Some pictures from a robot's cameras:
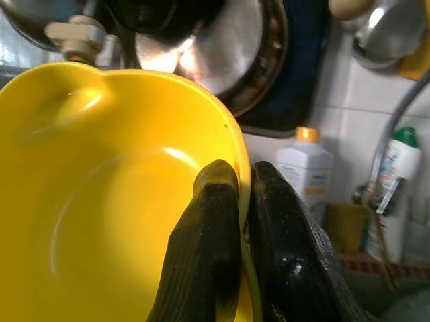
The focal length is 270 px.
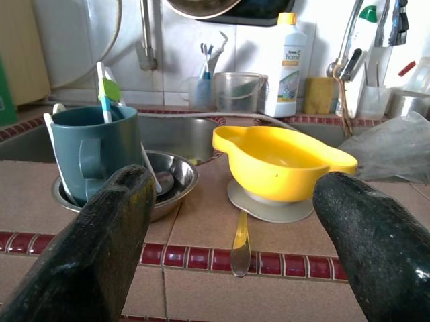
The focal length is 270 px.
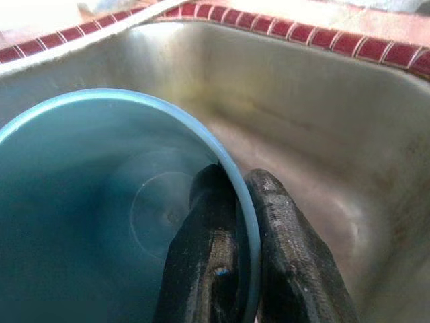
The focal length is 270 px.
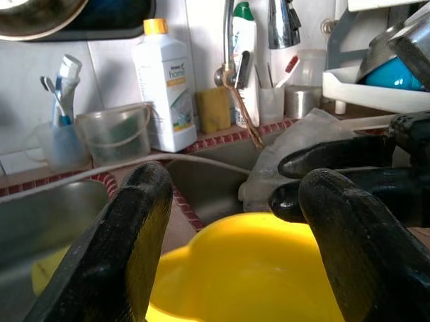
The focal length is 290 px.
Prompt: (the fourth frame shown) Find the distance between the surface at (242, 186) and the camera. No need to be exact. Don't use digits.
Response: fifty-eight centimetres

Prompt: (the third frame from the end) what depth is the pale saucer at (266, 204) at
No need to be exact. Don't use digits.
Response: twenty-seven centimetres

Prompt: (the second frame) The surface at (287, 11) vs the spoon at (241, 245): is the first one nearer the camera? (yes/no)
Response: no

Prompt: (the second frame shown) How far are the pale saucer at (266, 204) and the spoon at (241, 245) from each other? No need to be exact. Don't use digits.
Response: six centimetres

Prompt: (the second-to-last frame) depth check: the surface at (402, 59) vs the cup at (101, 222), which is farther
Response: the surface at (402, 59)

